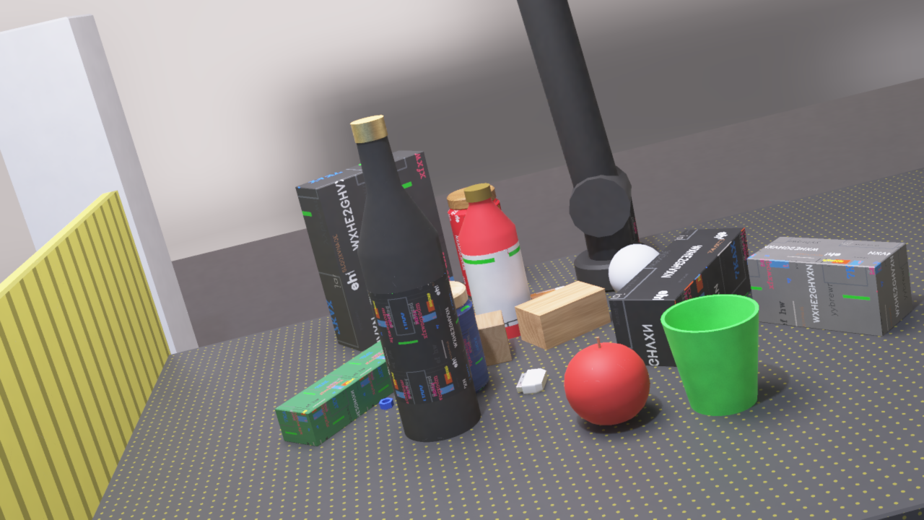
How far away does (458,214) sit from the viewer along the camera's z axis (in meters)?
1.28

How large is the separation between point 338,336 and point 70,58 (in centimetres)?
103.8

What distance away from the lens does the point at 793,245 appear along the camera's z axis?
40.97 inches

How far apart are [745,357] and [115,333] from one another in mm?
706

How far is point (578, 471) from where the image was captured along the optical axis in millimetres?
847

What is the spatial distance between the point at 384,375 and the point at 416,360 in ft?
0.50

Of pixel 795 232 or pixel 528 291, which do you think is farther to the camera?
pixel 795 232

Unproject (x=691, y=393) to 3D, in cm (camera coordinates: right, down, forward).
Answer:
(19.9, 11.6, 89.3)

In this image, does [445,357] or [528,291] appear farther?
[528,291]

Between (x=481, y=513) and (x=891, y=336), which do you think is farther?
(x=891, y=336)

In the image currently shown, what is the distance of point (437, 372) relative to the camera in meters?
0.94

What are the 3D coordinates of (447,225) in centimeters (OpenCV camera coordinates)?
(-6.9, -16.7, 500.8)

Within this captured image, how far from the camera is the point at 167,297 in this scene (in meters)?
2.18

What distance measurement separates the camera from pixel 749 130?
18.115ft

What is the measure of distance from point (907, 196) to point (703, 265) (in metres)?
0.45

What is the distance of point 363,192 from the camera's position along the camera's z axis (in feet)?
3.97

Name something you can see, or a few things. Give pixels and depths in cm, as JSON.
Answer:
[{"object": "nut", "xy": [386, 404], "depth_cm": 105.1}, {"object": "block", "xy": [562, 315], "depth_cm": 111.1}]

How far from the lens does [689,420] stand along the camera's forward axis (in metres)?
0.89
